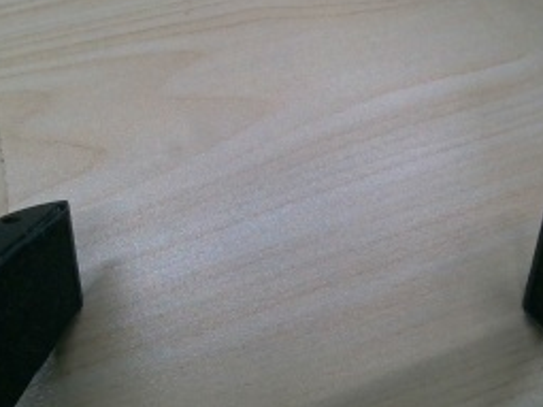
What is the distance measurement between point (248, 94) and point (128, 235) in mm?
47

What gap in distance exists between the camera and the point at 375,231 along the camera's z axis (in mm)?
104

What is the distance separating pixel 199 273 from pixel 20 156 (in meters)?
0.053

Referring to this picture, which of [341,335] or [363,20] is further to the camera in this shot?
[363,20]

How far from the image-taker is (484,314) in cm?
9.6

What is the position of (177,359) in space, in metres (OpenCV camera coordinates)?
(-0.019, 0.031, 0.091)

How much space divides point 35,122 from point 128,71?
0.027 meters

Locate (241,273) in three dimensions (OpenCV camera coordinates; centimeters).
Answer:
(-0.6, 1.5, 9.9)

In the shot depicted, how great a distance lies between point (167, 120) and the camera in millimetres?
116

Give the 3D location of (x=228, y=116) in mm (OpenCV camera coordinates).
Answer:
(-11, -22, 117)

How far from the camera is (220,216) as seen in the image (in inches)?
4.13

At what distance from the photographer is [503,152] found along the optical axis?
11.3 centimetres

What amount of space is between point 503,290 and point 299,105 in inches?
2.53

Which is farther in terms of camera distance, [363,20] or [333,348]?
[363,20]

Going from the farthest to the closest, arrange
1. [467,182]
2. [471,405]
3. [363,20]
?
[363,20], [467,182], [471,405]

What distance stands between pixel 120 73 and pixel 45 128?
0.024m

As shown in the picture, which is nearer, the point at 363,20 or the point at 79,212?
the point at 79,212

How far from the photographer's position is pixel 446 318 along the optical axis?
0.095 m

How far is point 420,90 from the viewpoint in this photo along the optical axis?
4.77 inches

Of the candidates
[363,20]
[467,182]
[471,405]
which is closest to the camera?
[471,405]

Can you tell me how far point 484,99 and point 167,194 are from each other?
0.276 ft

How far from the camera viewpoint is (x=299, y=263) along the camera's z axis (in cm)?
10.0

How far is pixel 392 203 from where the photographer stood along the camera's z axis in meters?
0.107
